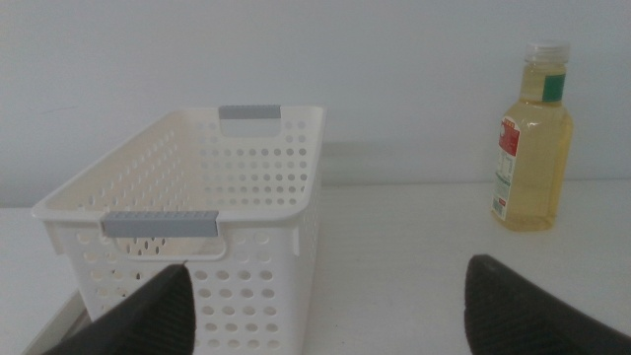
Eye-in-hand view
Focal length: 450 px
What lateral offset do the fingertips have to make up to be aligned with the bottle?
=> 22.0 cm to the right
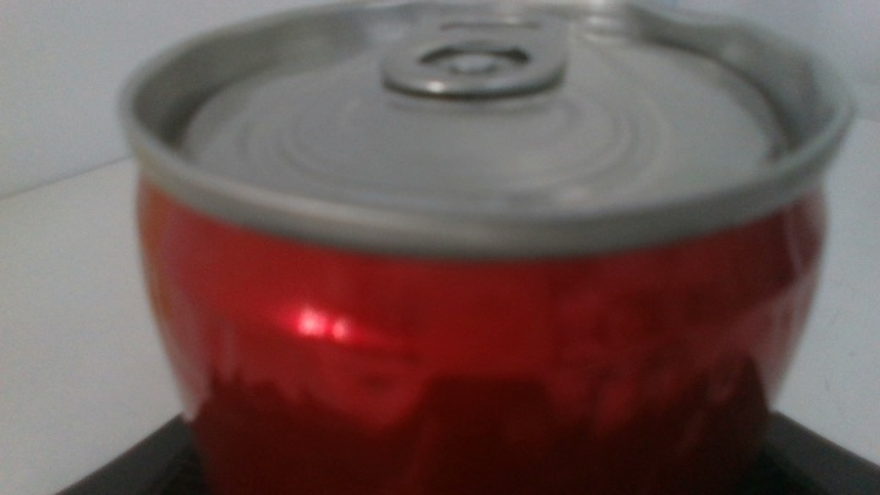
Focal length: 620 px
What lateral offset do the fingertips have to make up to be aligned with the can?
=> 2.2 cm to the right
